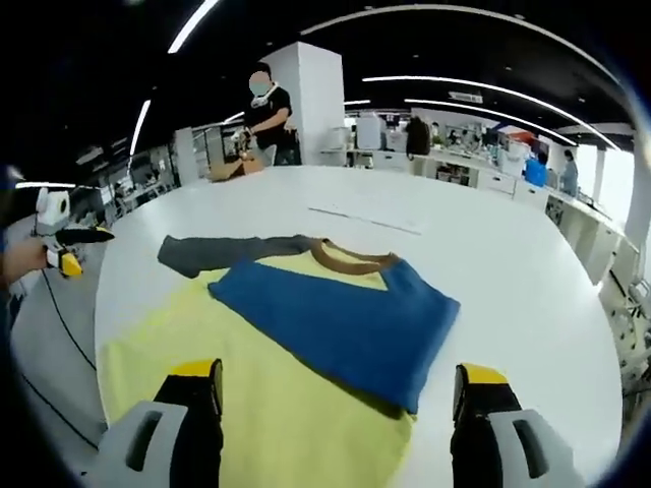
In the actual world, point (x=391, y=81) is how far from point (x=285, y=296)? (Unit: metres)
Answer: 5.81
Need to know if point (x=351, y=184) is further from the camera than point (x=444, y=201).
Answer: Yes
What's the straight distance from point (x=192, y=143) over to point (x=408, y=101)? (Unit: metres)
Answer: 5.69
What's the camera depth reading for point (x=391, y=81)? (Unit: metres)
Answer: 3.71
